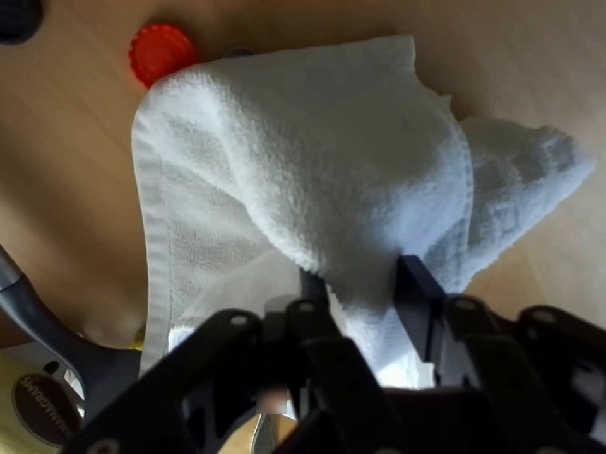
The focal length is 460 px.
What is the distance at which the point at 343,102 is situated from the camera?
18.2 centimetres

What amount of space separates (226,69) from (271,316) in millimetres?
103

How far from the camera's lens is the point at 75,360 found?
0.855ft

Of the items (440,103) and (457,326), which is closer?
(457,326)

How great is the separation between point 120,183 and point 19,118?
2.28 inches

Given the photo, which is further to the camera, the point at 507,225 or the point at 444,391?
the point at 507,225

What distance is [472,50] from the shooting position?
23.3 cm

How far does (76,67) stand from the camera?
21.7cm

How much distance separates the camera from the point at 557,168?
0.198 m

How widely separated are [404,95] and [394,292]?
0.265 feet

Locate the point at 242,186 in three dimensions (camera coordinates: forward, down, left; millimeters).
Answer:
(168, -15, 22)

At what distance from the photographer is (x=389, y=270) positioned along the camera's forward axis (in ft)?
0.535

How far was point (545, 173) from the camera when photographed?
0.644 ft

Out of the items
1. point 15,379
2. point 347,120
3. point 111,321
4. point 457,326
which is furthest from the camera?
point 111,321

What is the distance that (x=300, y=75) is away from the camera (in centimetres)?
18.7

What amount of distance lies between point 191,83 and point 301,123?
53 millimetres

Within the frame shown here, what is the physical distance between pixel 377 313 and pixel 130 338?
8.47 inches

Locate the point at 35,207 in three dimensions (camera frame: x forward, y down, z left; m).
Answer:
(0.255, -0.011, 0.152)

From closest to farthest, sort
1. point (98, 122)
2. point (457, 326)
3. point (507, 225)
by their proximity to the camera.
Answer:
point (457, 326) < point (507, 225) < point (98, 122)

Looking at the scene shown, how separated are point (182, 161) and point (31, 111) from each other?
0.084m

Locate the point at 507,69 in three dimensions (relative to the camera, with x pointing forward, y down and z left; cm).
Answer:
(24.0, -7.9, -10.3)

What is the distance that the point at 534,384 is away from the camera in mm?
91

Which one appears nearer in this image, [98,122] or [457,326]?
[457,326]
